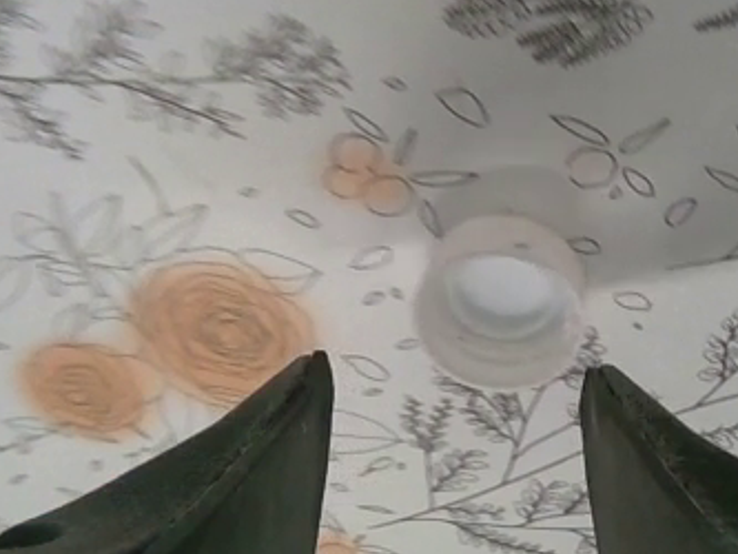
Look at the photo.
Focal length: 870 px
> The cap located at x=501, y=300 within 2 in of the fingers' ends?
Yes
